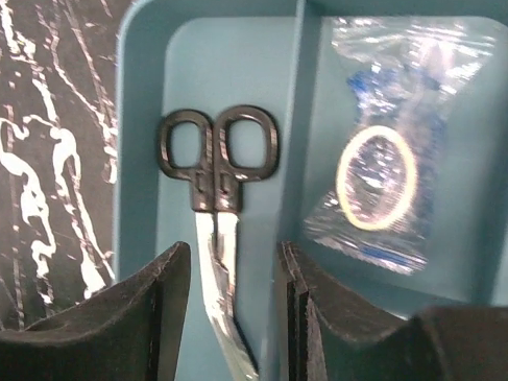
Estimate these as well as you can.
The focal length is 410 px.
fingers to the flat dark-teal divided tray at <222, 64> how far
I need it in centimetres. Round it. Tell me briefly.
roughly 8cm
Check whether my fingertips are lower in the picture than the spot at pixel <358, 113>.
yes
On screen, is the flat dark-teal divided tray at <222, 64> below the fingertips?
no
